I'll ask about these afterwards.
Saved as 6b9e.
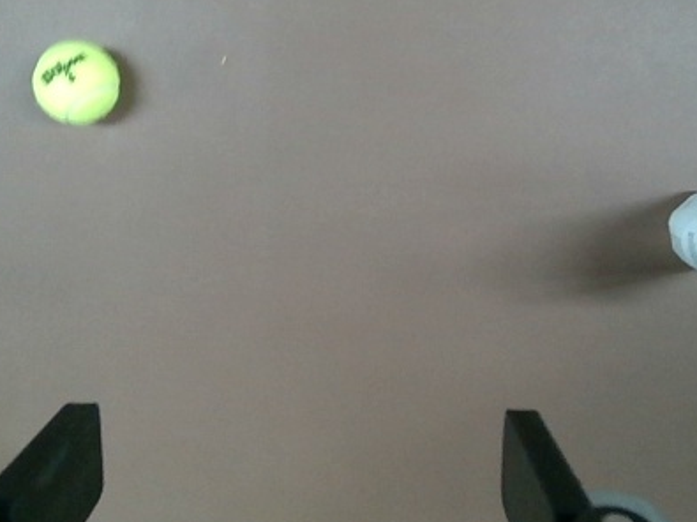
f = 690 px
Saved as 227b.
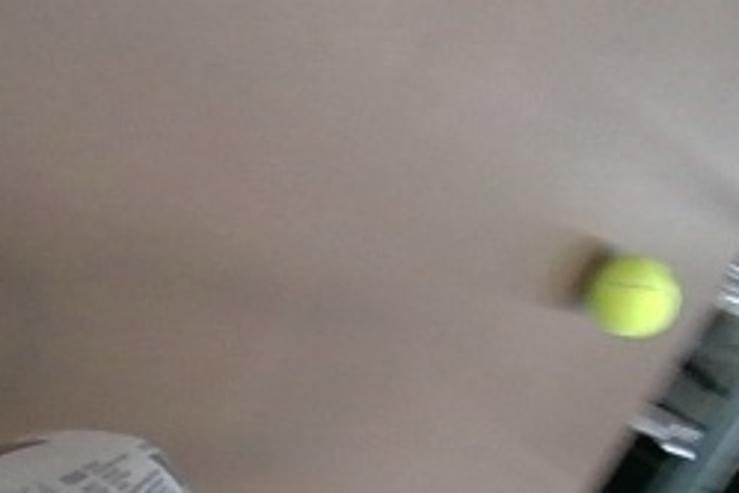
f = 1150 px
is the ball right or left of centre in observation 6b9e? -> left
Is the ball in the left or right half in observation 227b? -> right
